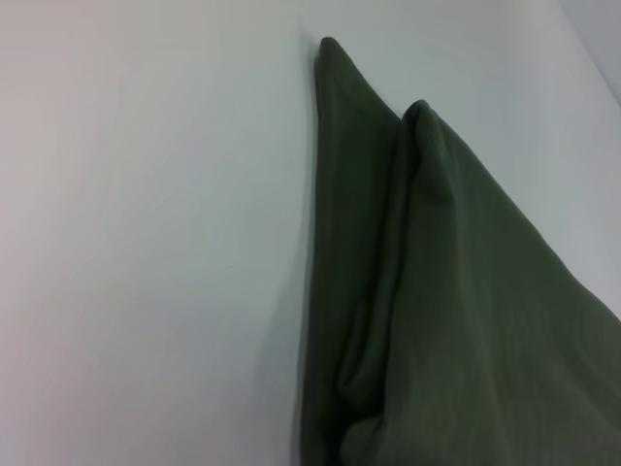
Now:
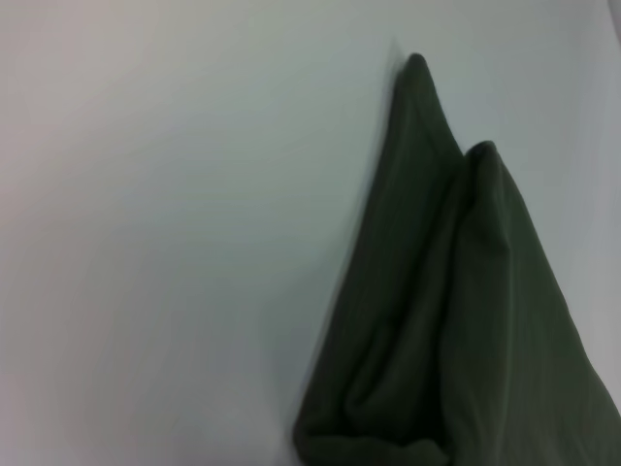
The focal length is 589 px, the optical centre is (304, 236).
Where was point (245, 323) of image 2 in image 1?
[225, 328]
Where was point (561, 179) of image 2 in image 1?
[508, 116]
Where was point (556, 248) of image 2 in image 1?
[519, 183]
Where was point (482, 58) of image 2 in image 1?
[400, 23]
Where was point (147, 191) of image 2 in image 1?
[98, 231]
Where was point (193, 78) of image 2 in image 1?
[116, 115]
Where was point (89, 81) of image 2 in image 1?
[16, 144]
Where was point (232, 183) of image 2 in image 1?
[179, 202]
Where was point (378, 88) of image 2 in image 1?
[302, 78]
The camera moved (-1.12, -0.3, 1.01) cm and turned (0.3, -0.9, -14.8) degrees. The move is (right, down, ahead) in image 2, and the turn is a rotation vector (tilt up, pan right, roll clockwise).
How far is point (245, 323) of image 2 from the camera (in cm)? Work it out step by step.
In image 1: (225, 328)
Lens distortion: small
Without the rotation = (225, 328) rotated by (-0.3, 0.9, 14.8) degrees = (213, 309)
Shift in x = 213 − 245 = -32 px
Pixels from centre = 213 − 304 = -91 px
Depth = (focal length × move right − pixels from centre × move ahead) ÷ shift = (589 × (-1.12) − (-91) × 1.01) ÷ (-32) = (-659.68 − (-91.91)) ÷ (-32) = -567.77 ÷ (-32) = 17.7 cm
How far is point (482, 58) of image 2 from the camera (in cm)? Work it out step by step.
In image 1: (400, 23)
Lens distortion: small
Without the rotation = (400, 23) rotated by (-0.3, 0.9, 14.8) degrees = (460, 59)
Shift in x = 460 − 482 = -22 px
Pixels from centre = 460 − 304 = 156 px
Depth = (focal length × move right − pixels from centre × move ahead) ÷ shift = (589 × (-1.12) − 156 × 1.01) ÷ (-22) = (-659.68 − 157.56) ÷ (-22) = -817.24 ÷ (-22) = 37.1 cm
